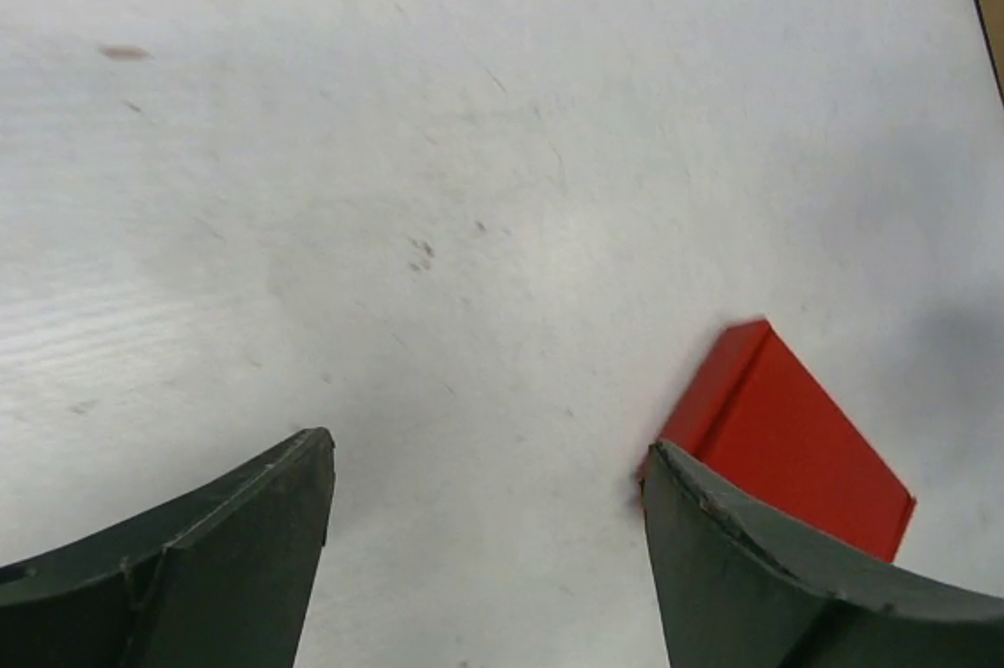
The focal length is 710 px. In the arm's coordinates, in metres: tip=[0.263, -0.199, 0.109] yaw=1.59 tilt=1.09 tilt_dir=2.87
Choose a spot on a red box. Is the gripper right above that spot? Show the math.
Red box: at (756, 417)
Spot straight below the gripper: (359, 453)
Gap right in the image: about 0.149 m
Gap up in the image: about 0.016 m
Image right, in the arm's axes = (cos(yaw), sin(yaw)) = (cos(1.59), sin(1.59)) = (-0.019, 1.000)
Image up, in the arm's axes = (-sin(yaw), cos(yaw)) = (-1.000, -0.019)
Move = gap right * image right + gap up * image up = 0.149 * (-0.019, 1.000) + 0.016 * (-1.000, -0.019) = (-0.019, 0.149) m
Goal = tip + move = (0.263, -0.199) + (-0.019, 0.149) = (0.244, -0.050) m
Distance to move = sqrt((-0.019)^2 + 0.149^2) = 0.150 m
Lined up (within 0.02 m)? 0.150 >= 0.02, so no
